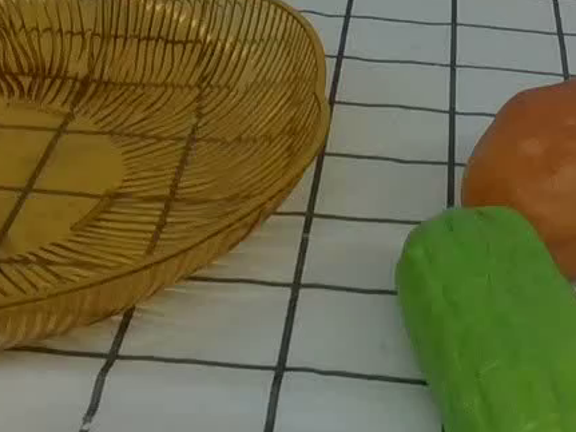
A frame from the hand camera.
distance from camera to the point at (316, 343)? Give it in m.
0.363 m

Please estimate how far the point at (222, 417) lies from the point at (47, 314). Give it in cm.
5.5 cm

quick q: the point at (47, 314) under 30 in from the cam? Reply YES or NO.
YES

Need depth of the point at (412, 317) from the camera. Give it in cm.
33.3 cm

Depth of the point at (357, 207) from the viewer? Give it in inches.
16.7 in

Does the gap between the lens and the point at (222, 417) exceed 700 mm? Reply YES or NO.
NO

